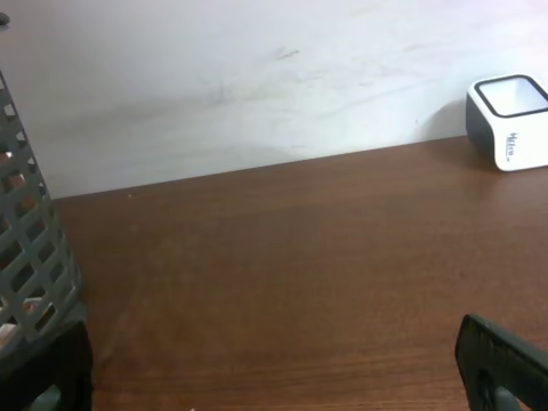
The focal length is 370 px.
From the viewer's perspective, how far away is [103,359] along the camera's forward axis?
1.102 feet

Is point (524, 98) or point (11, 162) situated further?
point (524, 98)

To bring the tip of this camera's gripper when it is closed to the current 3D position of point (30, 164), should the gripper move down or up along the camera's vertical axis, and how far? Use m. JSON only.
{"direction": "up", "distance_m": 0.069}

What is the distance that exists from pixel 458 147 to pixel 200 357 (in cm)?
46.8

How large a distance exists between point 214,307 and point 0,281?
17.7 cm

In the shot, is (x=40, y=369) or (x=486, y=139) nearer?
(x=40, y=369)

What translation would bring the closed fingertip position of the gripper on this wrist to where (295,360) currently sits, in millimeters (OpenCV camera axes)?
(17, 90, 200)

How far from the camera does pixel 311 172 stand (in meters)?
0.585

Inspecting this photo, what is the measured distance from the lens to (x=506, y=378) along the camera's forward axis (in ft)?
0.246

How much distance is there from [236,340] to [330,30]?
440mm

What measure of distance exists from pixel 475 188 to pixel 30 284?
0.483 metres

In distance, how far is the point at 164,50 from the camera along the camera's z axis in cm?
56.9

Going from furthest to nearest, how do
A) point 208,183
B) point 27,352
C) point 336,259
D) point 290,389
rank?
1. point 208,183
2. point 336,259
3. point 290,389
4. point 27,352

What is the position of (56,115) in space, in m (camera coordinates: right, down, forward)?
(-0.376, -0.155, 0.640)

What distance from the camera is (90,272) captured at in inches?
18.39

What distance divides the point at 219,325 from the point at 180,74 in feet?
1.349

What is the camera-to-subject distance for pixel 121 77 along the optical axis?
59.6 cm

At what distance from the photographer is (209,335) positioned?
1.102 feet

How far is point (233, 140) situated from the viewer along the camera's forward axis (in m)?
0.632

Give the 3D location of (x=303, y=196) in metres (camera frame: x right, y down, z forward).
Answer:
(0.041, -0.012, 0.524)

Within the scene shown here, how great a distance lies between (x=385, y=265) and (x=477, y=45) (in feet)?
1.222

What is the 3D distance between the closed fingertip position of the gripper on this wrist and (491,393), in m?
0.051

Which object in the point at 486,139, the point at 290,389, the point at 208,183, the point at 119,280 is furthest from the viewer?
the point at 208,183

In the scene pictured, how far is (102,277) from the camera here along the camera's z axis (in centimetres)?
45.1

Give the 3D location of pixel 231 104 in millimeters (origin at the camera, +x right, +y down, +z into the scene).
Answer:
(-69, -163, 600)

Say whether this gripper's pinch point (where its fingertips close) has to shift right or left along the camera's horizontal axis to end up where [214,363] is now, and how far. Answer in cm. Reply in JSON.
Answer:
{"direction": "left", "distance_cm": 5.0}

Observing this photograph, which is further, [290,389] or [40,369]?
[290,389]
